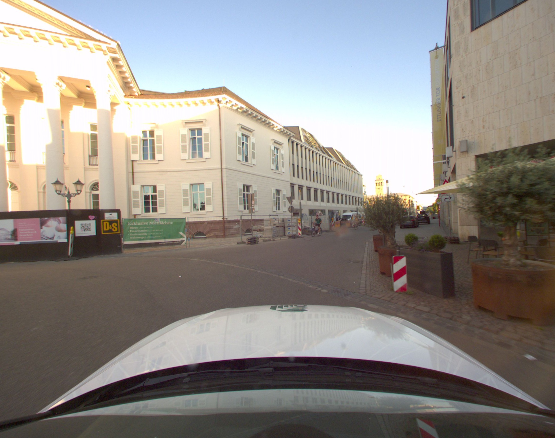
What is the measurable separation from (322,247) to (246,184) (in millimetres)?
13701

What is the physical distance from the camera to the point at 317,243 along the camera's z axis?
46.9ft

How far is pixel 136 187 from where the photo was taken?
21.7m

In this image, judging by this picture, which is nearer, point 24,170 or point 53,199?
point 53,199

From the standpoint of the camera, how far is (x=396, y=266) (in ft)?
15.5

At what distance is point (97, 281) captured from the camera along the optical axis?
6.16 meters

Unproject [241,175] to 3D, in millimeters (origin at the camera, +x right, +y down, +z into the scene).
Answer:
(-3580, -4418, 23374)

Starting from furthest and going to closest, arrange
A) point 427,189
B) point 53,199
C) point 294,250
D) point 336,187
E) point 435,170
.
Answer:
point 336,187 > point 435,170 > point 53,199 > point 294,250 > point 427,189

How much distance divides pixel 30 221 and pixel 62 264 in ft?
14.7

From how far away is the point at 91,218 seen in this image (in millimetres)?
12587

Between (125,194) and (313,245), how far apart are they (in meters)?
17.9

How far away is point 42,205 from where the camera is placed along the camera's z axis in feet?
63.1

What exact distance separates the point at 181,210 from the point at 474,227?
2197cm

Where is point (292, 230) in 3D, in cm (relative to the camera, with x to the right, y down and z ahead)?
(143, 107, 2126)

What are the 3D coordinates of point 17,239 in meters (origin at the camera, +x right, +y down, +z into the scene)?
(-13.05, 1.02, 11.94)

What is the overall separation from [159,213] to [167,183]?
2.92m

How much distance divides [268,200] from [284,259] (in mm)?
18011

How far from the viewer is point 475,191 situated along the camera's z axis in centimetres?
353

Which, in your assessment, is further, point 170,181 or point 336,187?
point 336,187

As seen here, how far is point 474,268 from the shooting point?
11.9ft

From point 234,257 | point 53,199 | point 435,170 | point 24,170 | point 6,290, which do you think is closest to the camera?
point 6,290

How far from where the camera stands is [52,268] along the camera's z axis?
872cm

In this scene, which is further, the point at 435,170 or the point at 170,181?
the point at 435,170
